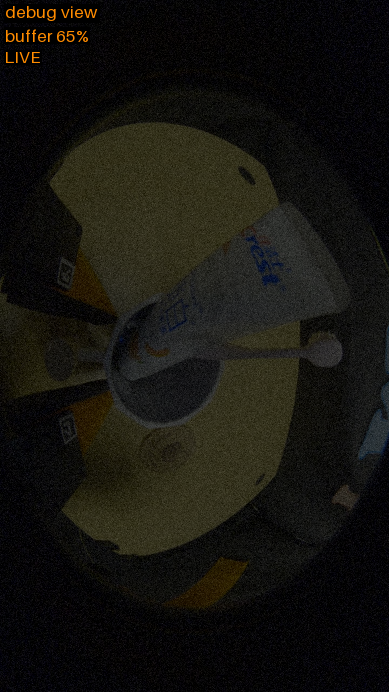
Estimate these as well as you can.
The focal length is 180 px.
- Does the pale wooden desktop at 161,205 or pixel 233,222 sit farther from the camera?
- Pixel 233,222.
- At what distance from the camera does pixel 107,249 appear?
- 141 mm.
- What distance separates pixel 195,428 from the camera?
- 233 mm.
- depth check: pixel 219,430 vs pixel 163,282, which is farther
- Pixel 219,430.
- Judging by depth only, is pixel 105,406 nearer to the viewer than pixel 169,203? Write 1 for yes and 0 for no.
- 1
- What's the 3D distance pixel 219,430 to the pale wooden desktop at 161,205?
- 342 mm.
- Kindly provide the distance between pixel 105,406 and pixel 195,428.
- 165 mm.
